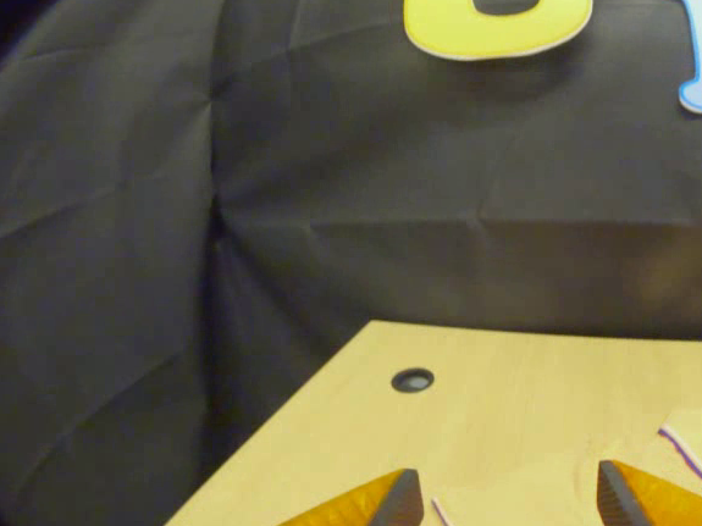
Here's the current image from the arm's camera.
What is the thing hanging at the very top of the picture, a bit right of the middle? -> It is the lower part of a yellow, rounded cutout shape with a pale edge, possibly a letter or number.
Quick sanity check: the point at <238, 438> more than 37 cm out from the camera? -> Yes
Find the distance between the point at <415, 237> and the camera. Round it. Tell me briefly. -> The scene depth at the point at <415, 237> is 62 cm.
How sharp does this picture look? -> Somewhat soft and grainy
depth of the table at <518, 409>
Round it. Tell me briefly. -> The table at <518, 409> is at a depth of 36 cm.
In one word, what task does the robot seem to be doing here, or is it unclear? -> Unclear
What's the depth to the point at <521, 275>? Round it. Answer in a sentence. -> The distance between the lens and the point at <521, 275> is 53 cm.
